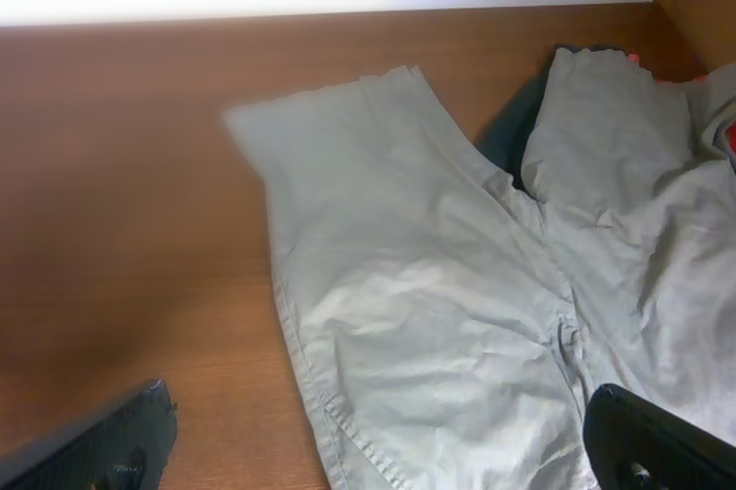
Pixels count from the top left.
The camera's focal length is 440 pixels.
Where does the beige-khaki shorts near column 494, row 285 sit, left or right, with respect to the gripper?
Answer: right
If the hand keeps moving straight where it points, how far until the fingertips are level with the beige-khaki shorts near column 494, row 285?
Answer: 10.7 in
